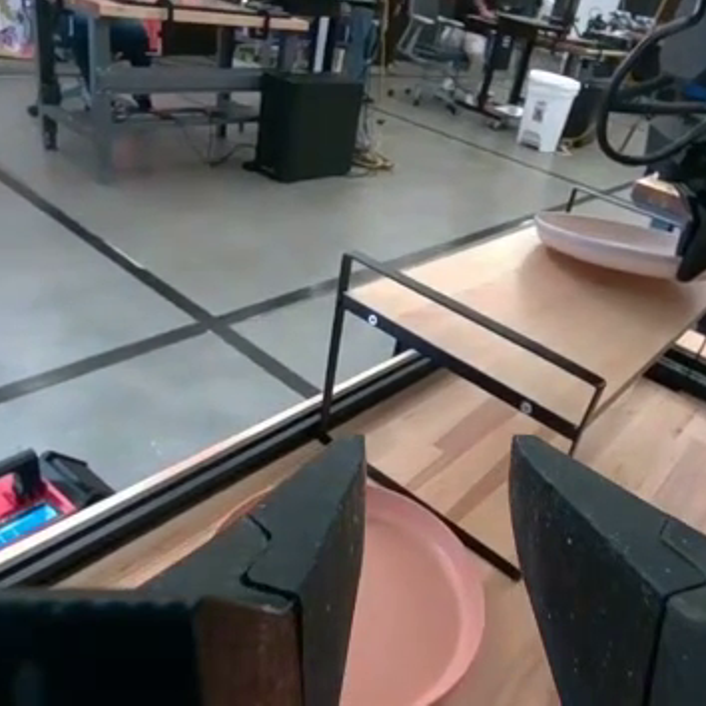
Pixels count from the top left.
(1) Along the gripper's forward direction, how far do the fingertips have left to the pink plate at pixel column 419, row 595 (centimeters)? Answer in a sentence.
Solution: To be level with the pink plate at pixel column 419, row 595, the gripper must still advance 26 centimeters.
